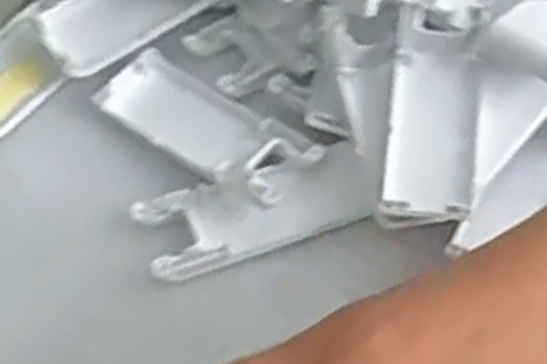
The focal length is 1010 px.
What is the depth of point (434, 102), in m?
0.428
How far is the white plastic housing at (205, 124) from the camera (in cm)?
45.6
